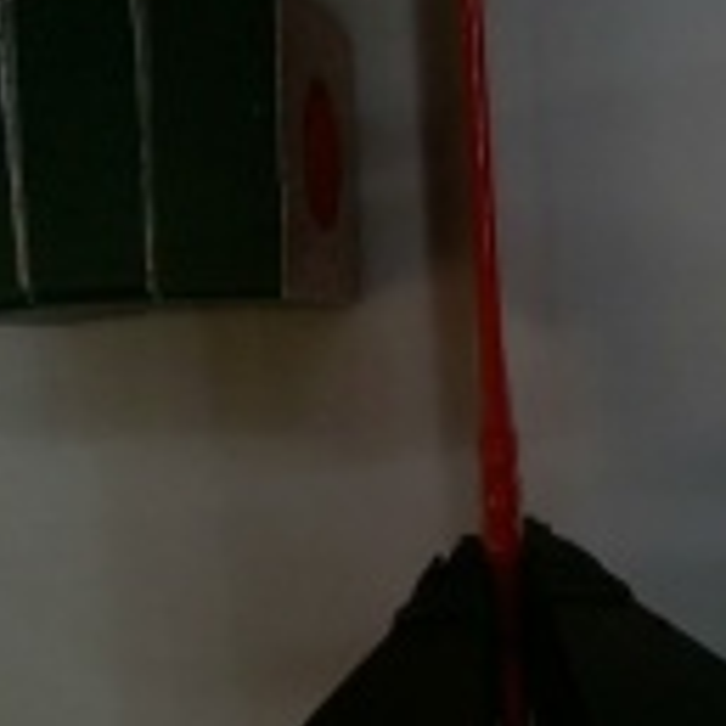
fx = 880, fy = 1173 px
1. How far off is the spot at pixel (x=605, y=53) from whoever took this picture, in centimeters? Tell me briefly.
Close to 15.3 cm.
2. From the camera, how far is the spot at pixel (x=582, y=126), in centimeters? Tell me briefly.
Around 15.4 cm.
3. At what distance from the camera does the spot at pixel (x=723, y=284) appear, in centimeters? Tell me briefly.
It's roughly 14.8 cm from the lens.
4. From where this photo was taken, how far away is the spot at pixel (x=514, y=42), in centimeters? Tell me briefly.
About 15.7 cm from the camera.
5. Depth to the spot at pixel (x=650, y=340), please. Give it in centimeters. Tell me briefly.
I'd estimate 15.2 cm.
